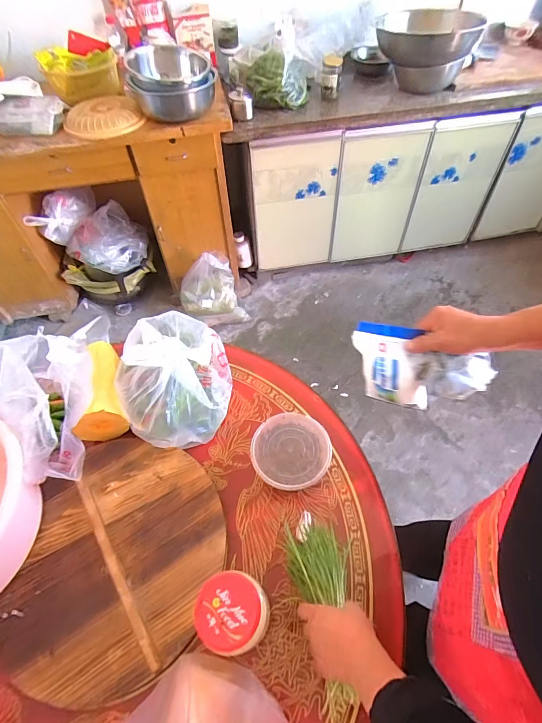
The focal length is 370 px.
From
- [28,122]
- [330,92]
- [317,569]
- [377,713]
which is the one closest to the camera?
[377,713]

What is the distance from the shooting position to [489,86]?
1397 mm

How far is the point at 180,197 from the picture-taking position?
4.744 ft

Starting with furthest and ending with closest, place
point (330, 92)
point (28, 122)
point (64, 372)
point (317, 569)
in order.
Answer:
point (330, 92), point (28, 122), point (64, 372), point (317, 569)

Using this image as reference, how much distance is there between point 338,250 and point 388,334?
140.0 cm

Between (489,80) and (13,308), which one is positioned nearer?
(489,80)

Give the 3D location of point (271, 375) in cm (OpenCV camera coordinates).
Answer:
(0.2, 3.3, 85.9)

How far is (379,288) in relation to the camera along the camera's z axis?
6.283 ft

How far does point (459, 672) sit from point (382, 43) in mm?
1678

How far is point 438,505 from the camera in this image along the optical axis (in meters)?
1.255

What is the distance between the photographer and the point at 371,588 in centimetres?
60.1

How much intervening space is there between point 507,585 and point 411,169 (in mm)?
1679

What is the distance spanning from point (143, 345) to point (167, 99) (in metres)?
0.862

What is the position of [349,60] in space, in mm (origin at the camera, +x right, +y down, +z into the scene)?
(333, -1281, 1589)

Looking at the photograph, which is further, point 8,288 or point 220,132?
point 8,288

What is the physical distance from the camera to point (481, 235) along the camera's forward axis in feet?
6.498

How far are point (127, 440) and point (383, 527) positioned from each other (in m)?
0.507

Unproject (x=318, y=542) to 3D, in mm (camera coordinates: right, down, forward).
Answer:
(75, 286, 590)

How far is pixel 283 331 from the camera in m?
1.747

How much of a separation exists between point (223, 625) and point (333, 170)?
1554 millimetres

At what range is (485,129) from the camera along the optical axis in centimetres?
148.5

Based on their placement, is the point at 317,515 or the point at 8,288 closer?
the point at 317,515

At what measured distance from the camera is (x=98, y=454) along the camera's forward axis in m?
0.735
